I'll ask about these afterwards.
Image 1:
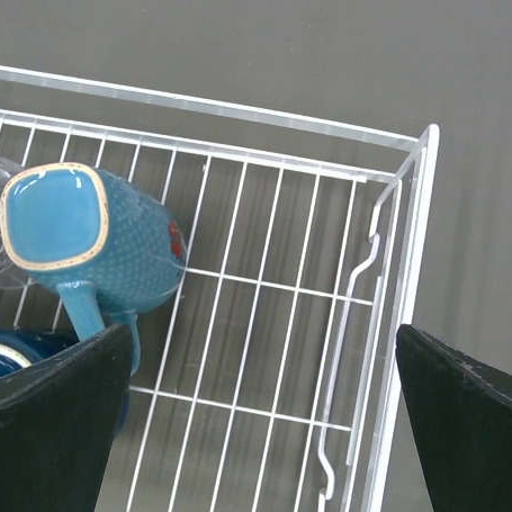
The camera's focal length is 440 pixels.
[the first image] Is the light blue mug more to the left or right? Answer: left
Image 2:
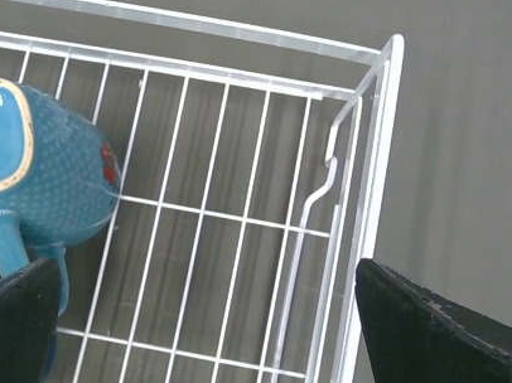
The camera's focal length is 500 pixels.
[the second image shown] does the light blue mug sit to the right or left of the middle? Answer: left
